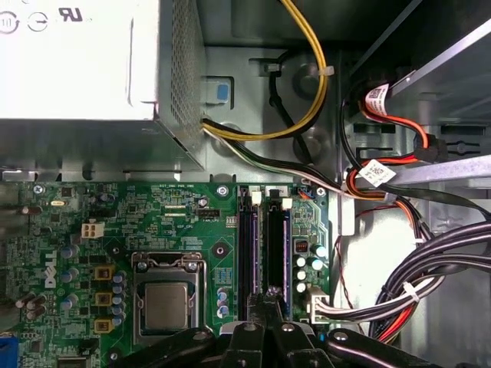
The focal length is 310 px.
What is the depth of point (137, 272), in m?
0.215
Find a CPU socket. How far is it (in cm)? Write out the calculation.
Position in the image: (169, 285)
Edges: (133, 298), (205, 298)
Span in the image = 205 - 133 = 72 px
True span: about 5.1 cm
Depth = focal length * true span / span in the image = 310 * 5.1 / 72 = 22.0 cm
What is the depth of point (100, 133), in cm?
10.0
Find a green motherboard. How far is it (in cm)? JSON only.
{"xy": [115, 266], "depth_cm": 21.8}
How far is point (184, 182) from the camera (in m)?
0.223
